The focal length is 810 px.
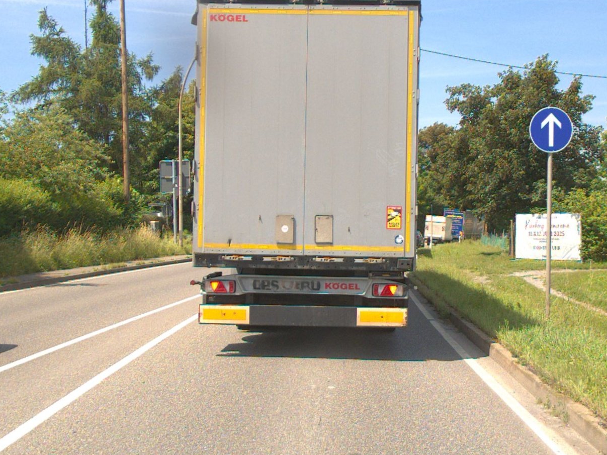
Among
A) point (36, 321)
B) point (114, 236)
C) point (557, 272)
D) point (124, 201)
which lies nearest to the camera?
point (36, 321)

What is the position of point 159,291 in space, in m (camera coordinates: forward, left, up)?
(18.04, 3.16, -1.35)

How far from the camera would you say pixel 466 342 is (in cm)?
1098

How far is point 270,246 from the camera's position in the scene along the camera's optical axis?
9.20m

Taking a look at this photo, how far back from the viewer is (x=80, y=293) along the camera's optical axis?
17.4 m

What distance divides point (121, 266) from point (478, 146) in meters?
19.6

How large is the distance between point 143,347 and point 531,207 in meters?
28.9

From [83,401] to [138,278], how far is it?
1563cm

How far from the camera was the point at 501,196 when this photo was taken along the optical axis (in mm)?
35751

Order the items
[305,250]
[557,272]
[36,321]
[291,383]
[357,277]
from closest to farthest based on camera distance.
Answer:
[291,383] → [305,250] → [357,277] → [36,321] → [557,272]

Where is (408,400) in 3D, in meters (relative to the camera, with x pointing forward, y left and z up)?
(7.20, -0.94, -1.47)

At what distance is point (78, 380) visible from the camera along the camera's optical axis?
26.0 ft

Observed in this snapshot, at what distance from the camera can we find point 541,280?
24409mm

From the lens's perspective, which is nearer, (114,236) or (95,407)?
(95,407)

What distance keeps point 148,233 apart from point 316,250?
24.3 metres

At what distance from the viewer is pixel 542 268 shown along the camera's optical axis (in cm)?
2965

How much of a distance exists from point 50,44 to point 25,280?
24.5 m

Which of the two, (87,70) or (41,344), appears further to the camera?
(87,70)

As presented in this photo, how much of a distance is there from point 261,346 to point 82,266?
16362mm

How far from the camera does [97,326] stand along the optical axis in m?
12.0

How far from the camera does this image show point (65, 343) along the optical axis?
10363 millimetres

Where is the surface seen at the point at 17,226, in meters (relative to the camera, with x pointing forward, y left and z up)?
(23.79, 8.23, 0.02)

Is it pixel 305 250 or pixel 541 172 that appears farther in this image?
pixel 541 172
